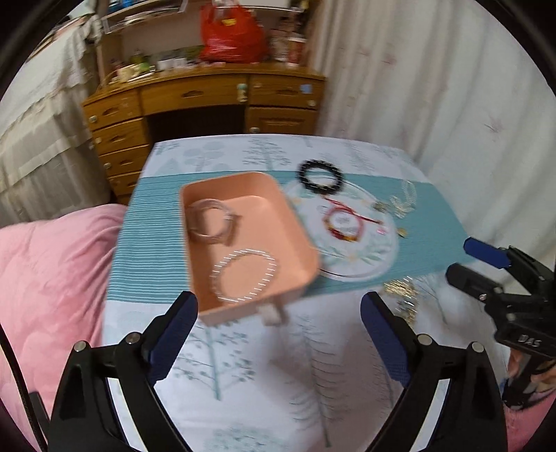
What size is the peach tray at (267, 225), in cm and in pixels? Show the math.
Real span: about 14.2 cm
Edges: (186, 258), (303, 226)
Apparent span = sqrt((303 - 186)^2 + (258 - 226)^2) = 121 px
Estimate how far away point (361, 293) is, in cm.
24.6
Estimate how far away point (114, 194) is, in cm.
107.5
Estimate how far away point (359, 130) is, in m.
0.67
